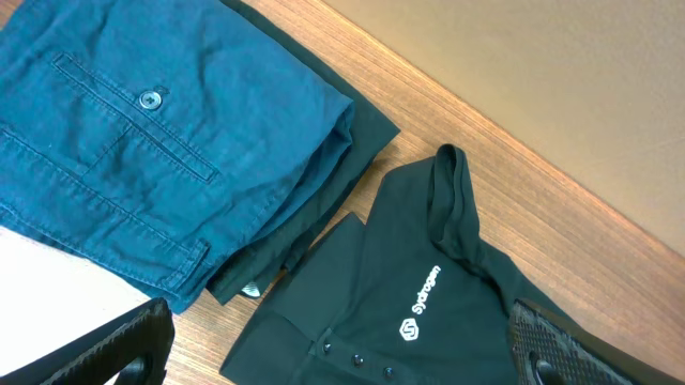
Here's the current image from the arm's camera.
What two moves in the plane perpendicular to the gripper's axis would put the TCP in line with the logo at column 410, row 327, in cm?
Shift 7.6 cm right and 23.6 cm down.
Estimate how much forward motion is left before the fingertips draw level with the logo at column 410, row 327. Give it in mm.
About 213 mm along the axis.
